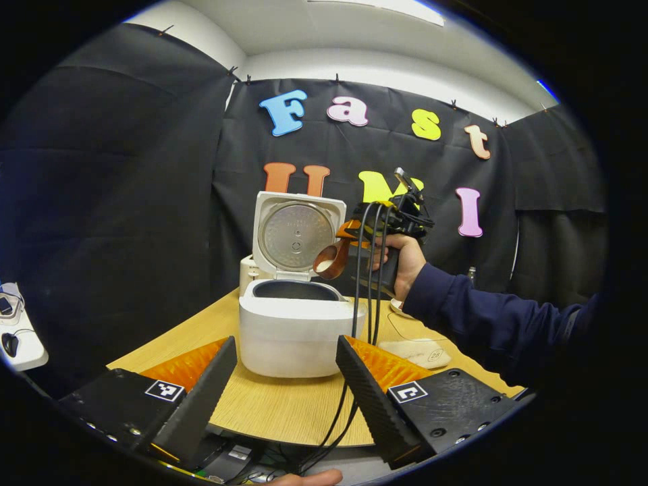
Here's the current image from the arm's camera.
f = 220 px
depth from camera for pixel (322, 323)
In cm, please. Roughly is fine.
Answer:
30 cm
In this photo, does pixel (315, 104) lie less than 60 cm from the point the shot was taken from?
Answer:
no
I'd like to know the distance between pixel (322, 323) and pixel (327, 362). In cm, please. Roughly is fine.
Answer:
10 cm
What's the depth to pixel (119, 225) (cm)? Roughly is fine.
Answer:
49 cm
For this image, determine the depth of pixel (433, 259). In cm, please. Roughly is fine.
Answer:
94 cm
